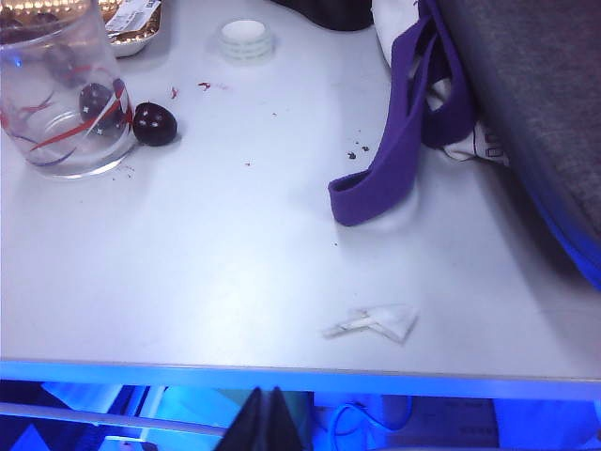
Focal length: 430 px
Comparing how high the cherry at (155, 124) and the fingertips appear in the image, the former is higher.
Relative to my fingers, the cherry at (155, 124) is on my left.
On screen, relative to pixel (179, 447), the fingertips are higher.
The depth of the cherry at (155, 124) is 28.0 centimeters.
